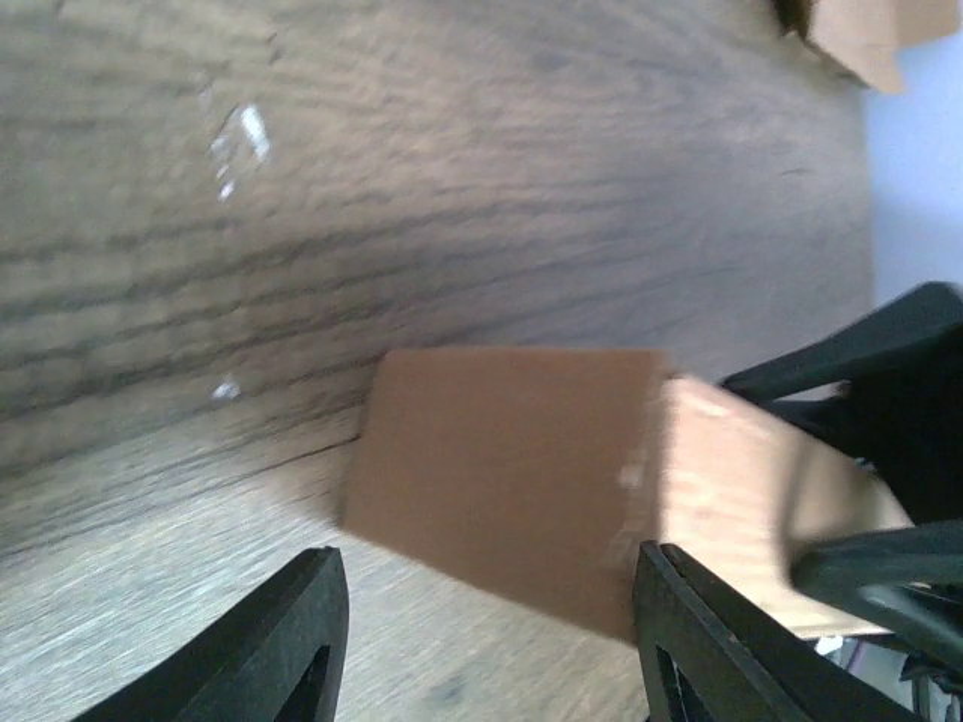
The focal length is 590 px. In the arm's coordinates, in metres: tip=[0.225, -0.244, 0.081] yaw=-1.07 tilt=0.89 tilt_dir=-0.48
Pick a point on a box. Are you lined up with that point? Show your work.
Box: at (516, 470)
Where the gripper would land, going straight down: (277, 509)
Gap right in the image ≈ 0.019 m
Gap up in the image ≈ 0.014 m
Image right, in the arm's axes = (cos(yaw), sin(yaw)) = (cos(-1.07), sin(-1.07)) = (0.480, -0.877)
Image up, in the arm's axes = (-sin(yaw), cos(yaw)) = (0.877, 0.480)
Move = gap right × image right + gap up × image up = 0.019 × (0.480, -0.877) + 0.014 × (0.877, 0.480) = (0.021, -0.010) m
New position = tip + move = (0.225, -0.244) + (0.021, -0.010) = (0.246, -0.254) m
Length of the move = √(0.021² + (-0.010)²) = 0.023 m
Lined up (within 0.02 m)? 0.023 ≥ 0.02, so no
